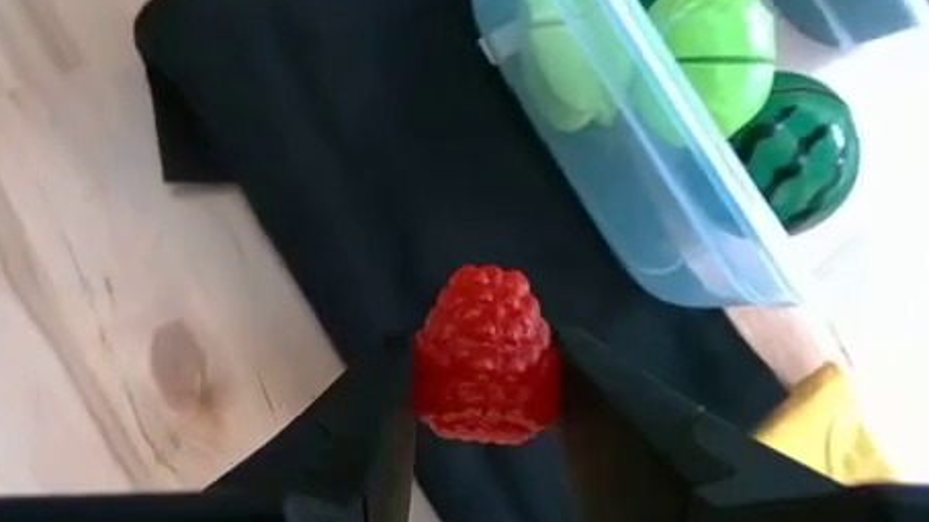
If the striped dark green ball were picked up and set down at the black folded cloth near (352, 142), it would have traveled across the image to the left.
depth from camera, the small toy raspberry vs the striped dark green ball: closer
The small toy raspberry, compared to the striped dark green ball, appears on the left side in the image.
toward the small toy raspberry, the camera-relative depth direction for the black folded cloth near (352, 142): closer
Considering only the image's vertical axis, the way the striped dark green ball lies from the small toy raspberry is up.
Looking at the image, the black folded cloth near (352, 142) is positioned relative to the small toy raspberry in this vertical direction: up.
